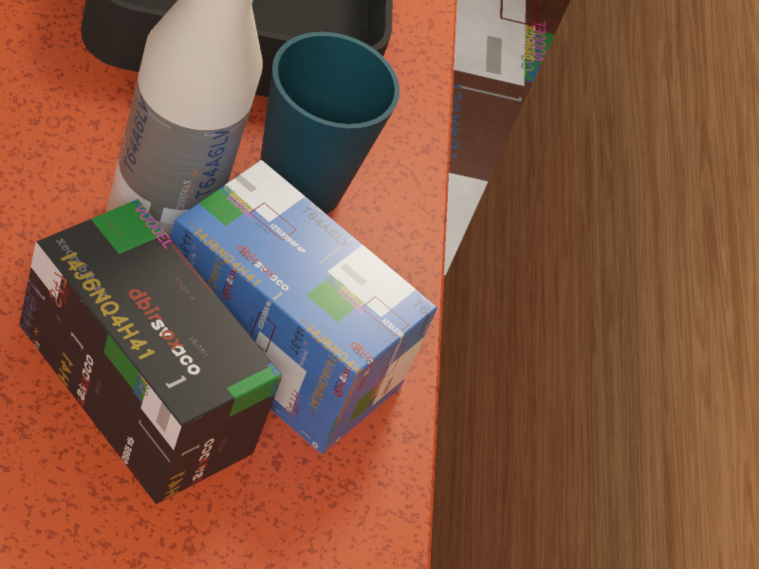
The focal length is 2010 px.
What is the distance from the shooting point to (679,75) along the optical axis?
1167 millimetres

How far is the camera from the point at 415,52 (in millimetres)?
1261

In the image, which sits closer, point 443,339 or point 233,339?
point 233,339

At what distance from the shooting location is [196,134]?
101.7cm

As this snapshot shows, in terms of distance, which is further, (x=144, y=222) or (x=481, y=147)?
(x=481, y=147)

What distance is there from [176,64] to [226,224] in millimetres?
91

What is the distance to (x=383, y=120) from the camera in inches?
42.99

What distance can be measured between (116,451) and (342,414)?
117mm

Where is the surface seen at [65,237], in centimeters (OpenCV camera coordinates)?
(-15.7, -2.3, 100.5)

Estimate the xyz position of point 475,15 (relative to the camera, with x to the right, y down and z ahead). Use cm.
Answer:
(10.7, -30.0, 224.1)

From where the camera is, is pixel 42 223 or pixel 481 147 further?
pixel 481 147

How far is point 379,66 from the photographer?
1.121m

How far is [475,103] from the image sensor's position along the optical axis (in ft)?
7.066

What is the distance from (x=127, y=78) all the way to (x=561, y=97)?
0.385 meters

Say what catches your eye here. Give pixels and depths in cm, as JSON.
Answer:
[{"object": "box", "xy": [306, 301], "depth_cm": 101.7}]

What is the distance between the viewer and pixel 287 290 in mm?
1018

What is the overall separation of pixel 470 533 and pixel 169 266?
0.501 meters

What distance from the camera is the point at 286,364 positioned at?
1.031 m
